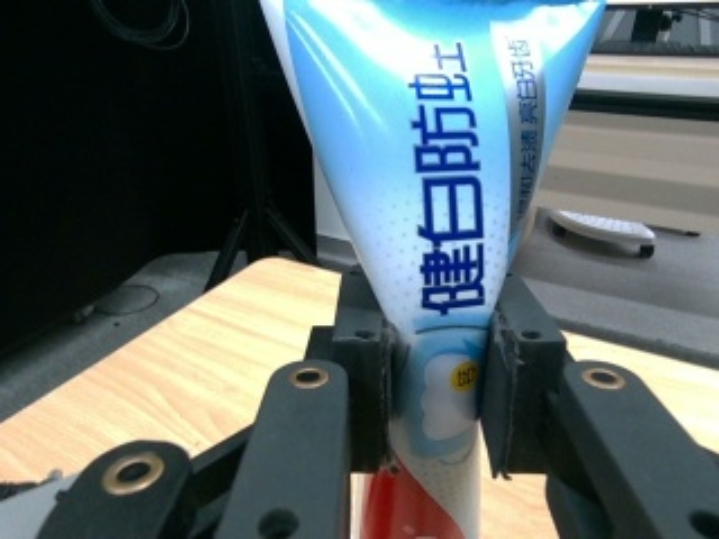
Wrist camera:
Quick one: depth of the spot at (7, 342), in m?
1.29
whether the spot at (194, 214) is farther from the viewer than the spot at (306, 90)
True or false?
True
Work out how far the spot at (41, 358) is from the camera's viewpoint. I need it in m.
1.39
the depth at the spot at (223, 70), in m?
1.37
